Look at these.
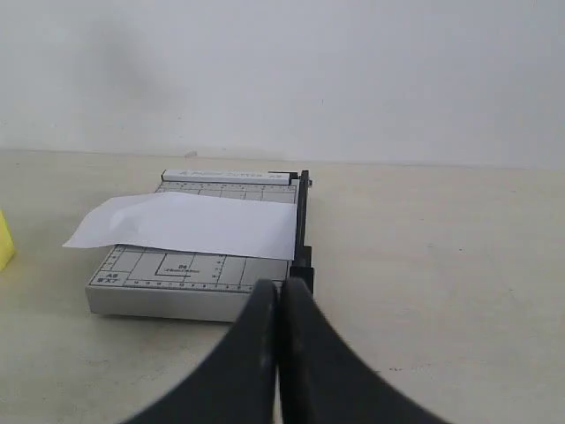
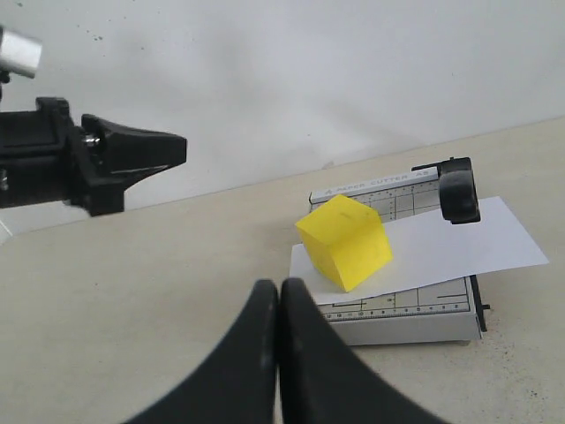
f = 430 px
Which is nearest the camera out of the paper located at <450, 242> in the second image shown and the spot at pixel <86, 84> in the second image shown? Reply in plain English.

The paper located at <450, 242> in the second image shown, it seems.

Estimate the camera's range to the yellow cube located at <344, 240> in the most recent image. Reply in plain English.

It's 39.2 cm away.

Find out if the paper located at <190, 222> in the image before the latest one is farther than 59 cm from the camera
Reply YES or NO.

NO

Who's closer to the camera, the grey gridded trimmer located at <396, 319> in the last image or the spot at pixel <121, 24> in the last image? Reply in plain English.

Closer: the grey gridded trimmer located at <396, 319> in the last image

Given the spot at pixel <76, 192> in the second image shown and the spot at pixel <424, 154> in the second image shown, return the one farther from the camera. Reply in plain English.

I'd go with the spot at pixel <424, 154> in the second image shown.

